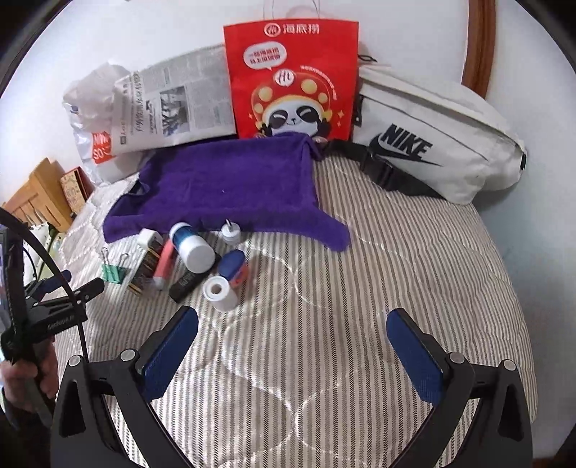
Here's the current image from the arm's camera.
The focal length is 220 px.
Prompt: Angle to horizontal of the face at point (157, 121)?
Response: 62 degrees

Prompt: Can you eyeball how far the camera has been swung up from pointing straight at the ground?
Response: 41 degrees

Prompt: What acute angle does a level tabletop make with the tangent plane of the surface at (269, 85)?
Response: 83 degrees

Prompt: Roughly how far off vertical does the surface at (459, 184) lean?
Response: 10 degrees

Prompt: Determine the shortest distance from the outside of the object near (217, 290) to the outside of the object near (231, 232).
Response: 6.1 centimetres

